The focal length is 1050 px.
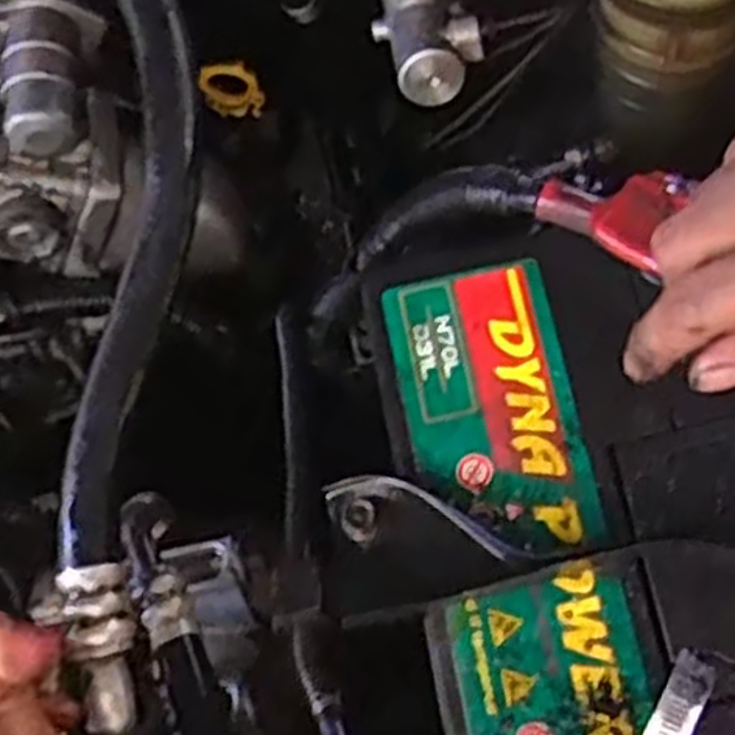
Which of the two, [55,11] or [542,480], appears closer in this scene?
[542,480]

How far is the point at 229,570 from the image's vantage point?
484 mm

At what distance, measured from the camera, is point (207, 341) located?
2.109 ft

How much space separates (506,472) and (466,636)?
0.063m

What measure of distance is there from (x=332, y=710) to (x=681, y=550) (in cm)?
13.8

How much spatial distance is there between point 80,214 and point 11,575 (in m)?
0.178

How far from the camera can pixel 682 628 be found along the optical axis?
1.208 ft

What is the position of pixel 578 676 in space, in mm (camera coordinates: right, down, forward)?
(77, 112, 376)

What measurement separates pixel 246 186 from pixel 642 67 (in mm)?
310

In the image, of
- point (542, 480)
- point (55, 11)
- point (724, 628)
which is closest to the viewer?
point (724, 628)

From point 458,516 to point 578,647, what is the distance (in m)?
0.066

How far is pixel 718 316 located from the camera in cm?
31.1

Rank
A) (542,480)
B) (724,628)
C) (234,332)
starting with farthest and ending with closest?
(234,332)
(542,480)
(724,628)

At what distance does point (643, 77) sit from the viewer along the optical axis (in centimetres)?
49.3

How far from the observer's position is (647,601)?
376mm

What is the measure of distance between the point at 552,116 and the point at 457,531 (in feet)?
1.302

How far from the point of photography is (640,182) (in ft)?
1.334

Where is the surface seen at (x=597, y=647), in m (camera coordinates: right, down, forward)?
(0.084, 0.102, 0.378)

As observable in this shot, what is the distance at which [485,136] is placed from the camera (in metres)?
0.738

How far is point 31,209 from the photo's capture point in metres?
0.552

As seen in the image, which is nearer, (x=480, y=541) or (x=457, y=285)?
(x=480, y=541)

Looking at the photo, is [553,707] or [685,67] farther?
[685,67]

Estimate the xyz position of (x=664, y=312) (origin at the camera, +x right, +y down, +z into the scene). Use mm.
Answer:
(96, -18, 330)
